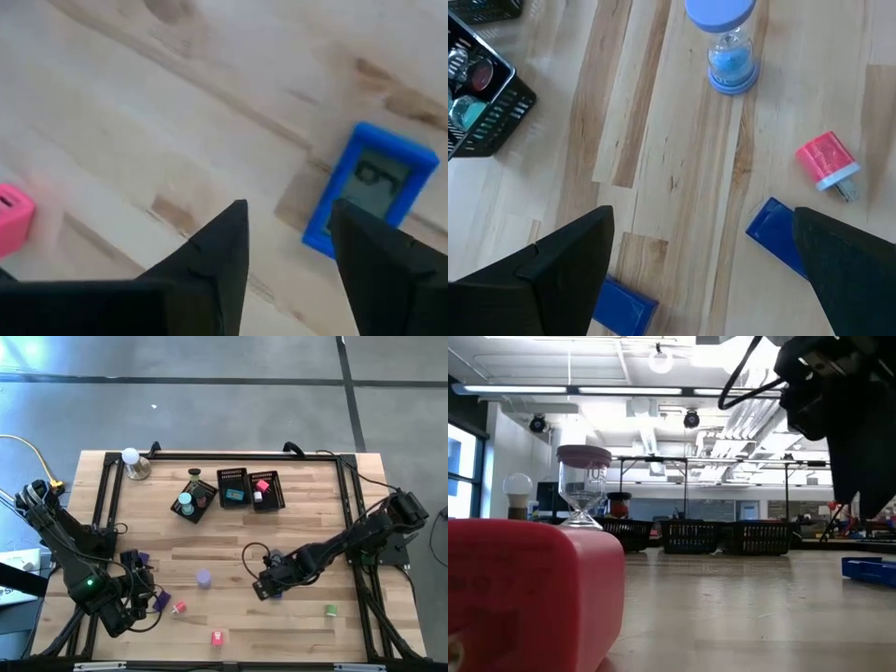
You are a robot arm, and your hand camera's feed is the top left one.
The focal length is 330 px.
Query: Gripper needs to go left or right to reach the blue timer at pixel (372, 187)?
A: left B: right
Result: B
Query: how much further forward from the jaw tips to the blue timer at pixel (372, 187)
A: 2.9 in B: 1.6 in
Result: B
